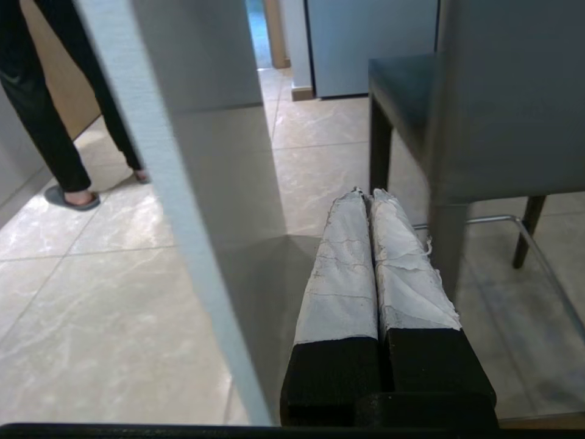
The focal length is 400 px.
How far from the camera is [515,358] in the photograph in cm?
82.3

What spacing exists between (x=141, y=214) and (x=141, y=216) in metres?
0.010

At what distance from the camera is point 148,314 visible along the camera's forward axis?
3.552 feet

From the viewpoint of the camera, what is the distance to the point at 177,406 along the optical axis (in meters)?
0.857

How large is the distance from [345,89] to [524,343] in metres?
1.600

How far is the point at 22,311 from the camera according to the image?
115.6 centimetres

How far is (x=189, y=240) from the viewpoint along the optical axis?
18.86 inches

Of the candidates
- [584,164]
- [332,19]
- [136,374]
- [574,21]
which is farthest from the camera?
[332,19]

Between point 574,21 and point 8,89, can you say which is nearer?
point 574,21

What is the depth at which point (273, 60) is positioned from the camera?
2586 millimetres

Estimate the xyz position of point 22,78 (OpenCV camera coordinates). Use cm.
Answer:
(-85.7, -44.9, 135.1)

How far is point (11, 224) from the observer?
1.533 meters

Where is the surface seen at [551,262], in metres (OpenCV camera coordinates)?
(0.716, 0.118, 1.026)

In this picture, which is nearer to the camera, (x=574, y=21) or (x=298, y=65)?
(x=574, y=21)

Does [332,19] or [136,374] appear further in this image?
[332,19]

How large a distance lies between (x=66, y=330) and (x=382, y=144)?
36.60 inches

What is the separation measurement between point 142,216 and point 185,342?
627 millimetres

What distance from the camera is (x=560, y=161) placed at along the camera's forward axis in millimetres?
369

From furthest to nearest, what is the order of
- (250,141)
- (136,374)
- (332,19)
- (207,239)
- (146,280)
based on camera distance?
(332,19) → (146,280) → (136,374) → (250,141) → (207,239)

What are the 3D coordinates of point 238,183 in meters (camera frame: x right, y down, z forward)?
(-0.084, -0.057, 0.644)

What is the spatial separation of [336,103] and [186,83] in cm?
173.8

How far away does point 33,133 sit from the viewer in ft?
4.690

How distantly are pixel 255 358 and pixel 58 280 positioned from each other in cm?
86.3
